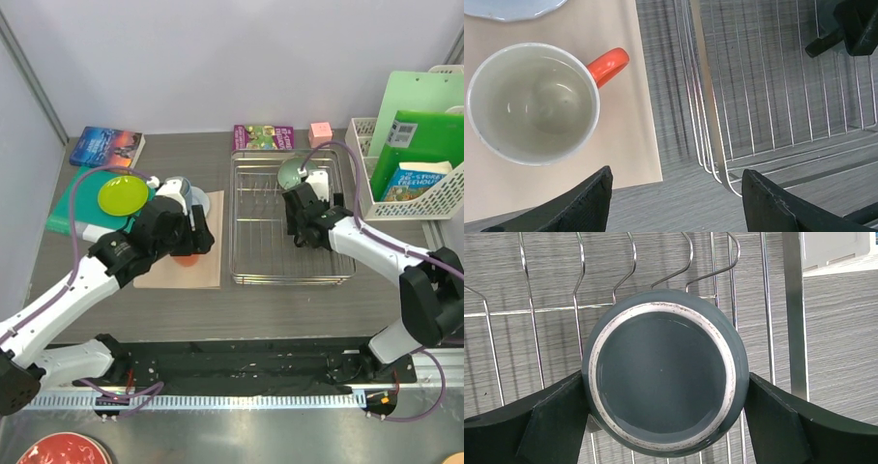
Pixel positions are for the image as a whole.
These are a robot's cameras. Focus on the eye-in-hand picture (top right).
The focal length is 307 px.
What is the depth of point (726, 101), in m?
0.371
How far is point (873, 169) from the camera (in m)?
0.466
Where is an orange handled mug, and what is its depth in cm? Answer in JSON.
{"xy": [534, 104], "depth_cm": 29.0}
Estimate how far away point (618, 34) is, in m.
0.307
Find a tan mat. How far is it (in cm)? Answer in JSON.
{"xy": [530, 182], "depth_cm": 29.3}
